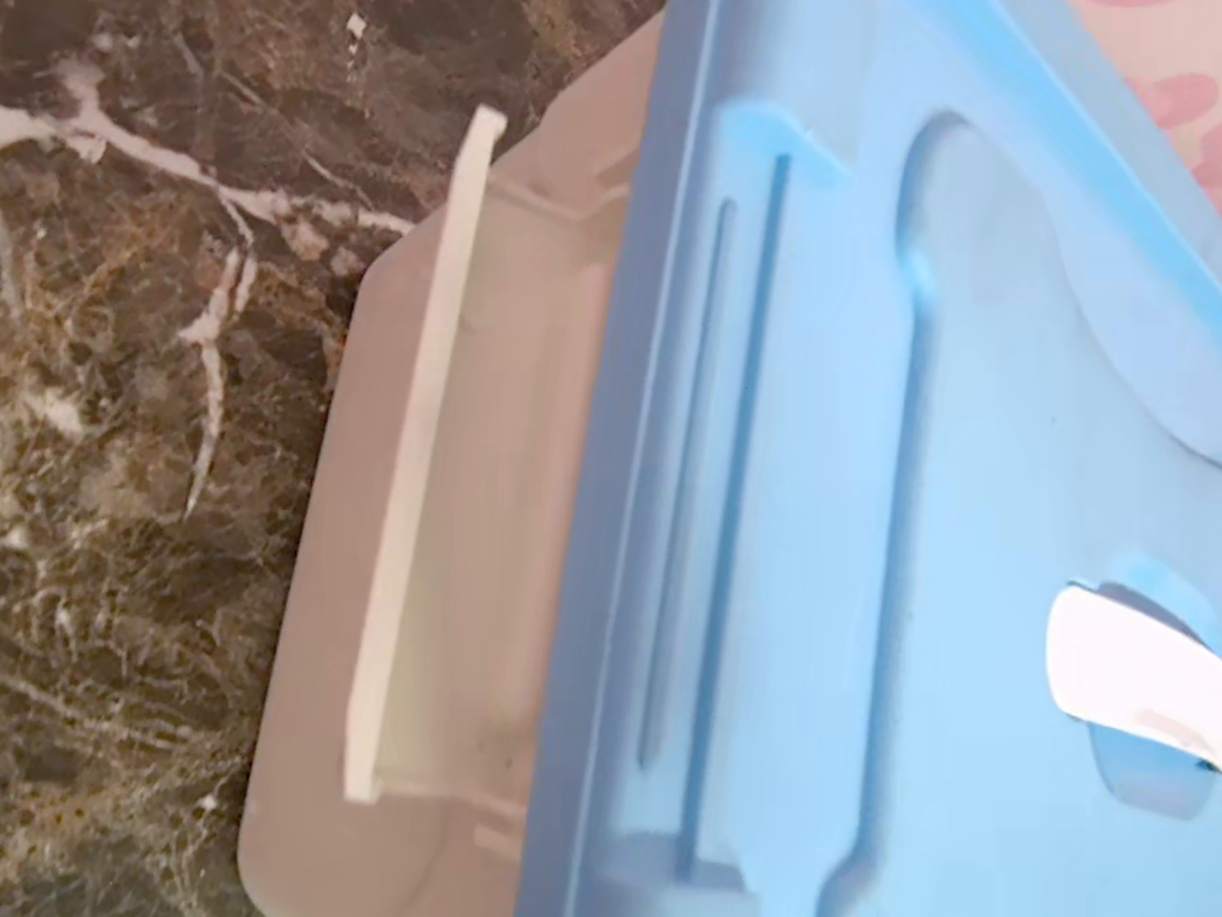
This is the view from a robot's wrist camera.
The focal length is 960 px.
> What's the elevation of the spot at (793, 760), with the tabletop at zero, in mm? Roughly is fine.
approx. 179 mm
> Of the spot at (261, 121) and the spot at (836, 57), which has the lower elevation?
the spot at (261, 121)
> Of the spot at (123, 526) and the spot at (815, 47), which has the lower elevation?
the spot at (123, 526)
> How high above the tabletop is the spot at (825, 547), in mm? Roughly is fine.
approx. 179 mm
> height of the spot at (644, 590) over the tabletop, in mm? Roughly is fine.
approx. 176 mm
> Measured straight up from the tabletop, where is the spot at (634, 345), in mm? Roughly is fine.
approx. 171 mm
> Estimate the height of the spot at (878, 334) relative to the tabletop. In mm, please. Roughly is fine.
approx. 178 mm
